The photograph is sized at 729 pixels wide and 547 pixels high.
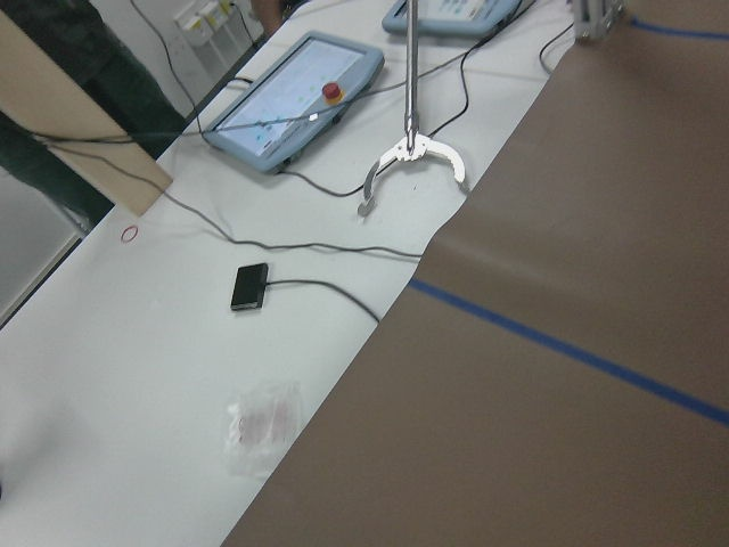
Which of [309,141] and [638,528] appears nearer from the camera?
[638,528]

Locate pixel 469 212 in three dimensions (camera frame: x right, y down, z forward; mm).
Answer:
(98, -59, 491)

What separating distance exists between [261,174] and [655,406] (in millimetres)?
595

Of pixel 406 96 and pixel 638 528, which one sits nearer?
pixel 638 528

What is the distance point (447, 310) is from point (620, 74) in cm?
28.1

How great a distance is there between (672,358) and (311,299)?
353 millimetres

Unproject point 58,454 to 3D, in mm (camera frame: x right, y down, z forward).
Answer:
(-360, 210, 620)

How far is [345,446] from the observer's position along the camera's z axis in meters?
0.434

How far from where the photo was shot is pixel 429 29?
2.619ft

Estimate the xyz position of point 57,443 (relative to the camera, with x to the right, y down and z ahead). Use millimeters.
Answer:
(-367, 201, 631)

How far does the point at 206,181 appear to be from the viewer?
81.6 cm

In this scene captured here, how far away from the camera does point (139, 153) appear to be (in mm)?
826

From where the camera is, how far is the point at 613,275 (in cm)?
41.7

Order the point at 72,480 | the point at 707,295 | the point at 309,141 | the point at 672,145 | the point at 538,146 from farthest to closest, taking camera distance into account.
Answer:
the point at 309,141, the point at 72,480, the point at 538,146, the point at 672,145, the point at 707,295

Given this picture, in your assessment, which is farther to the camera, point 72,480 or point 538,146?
point 72,480

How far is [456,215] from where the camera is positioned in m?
0.494

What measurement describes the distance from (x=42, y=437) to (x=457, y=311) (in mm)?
538

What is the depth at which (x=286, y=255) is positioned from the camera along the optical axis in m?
0.673

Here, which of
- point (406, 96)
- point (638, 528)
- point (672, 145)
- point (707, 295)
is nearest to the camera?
point (638, 528)

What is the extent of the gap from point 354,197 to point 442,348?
0.292 metres

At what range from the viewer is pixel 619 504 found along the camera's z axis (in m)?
0.350

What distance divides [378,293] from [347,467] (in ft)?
0.605

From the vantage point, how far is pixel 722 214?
40.7 centimetres
